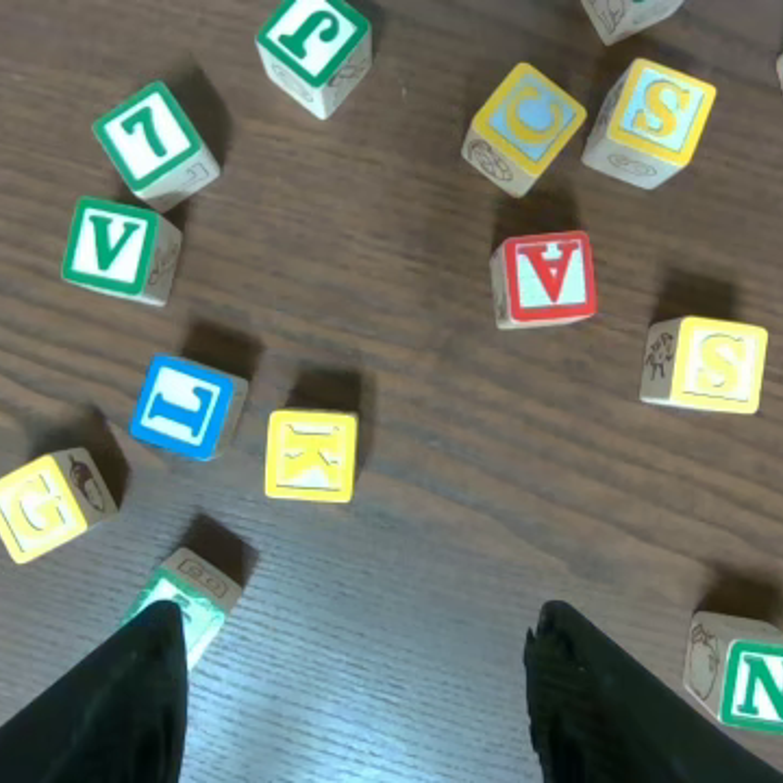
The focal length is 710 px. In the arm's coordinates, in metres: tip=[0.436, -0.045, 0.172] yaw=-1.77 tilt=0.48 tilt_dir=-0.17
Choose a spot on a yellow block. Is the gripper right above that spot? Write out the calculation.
Yellow block: at (309, 460)
Spot straight below the gripper: (353, 500)
Gap right in the picture ≈ -0.015 m
Gap up in the picture ≈ 0.013 m
Picture right, in the arm's axes = (cos(yaw), sin(yaw)) = (cos(-1.77), sin(-1.77)) = (-0.198, -0.980)
Picture up, in the arm's axes = (-sin(yaw), cos(yaw)) = (0.980, -0.198)
Move = gap right · picture right + gap up · picture up = -0.015 · (-0.198, -0.980) + 0.013 · (0.980, -0.198) = (0.016, 0.012) m
Goal = tip + move = (0.436, -0.045) + (0.016, 0.012) = (0.452, -0.033) m
Length of the move = √(0.016² + 0.012²) = 0.02000 m
Lined up (within 0.02 m)? 0.02000 ≥ 0.02, so no
